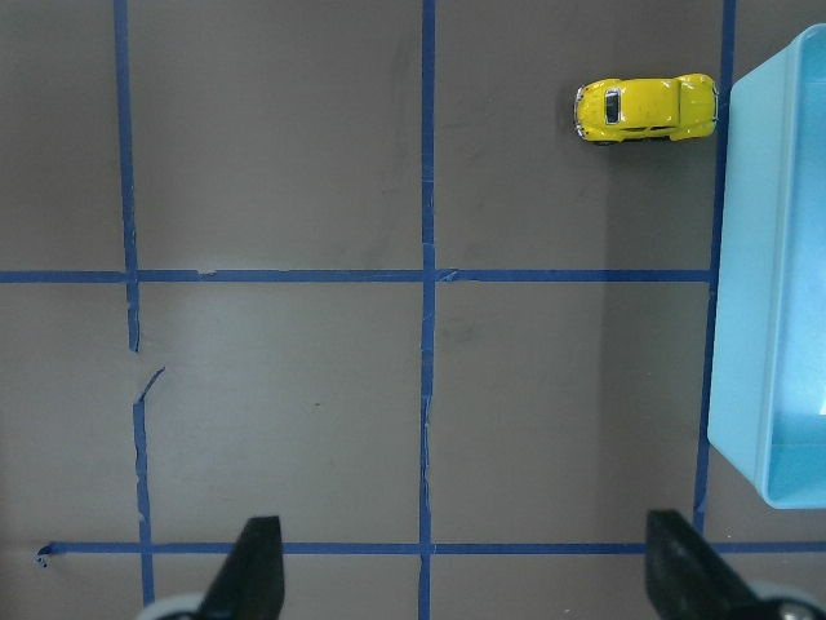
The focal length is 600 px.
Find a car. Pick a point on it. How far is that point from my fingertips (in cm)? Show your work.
Where the fingertips would meet: at (461, 530), depth ~ 16.0 cm
Car: at (617, 110), depth ~ 44.9 cm
Ahead = object depth - fingertip depth = 44.9 - 16.0 = 28.9 cm
Right of the fingertips ~ 13.7 cm
Down from the fingertips ~ -20.7 cm
Distance = sqrt(ahead**2 + right**2 + down**2) = sqrt(28.9**2 + 13.7**2 + (-20.7)**2) = 38.1 cm
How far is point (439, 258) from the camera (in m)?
0.49
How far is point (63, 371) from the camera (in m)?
0.50
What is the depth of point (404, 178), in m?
0.48
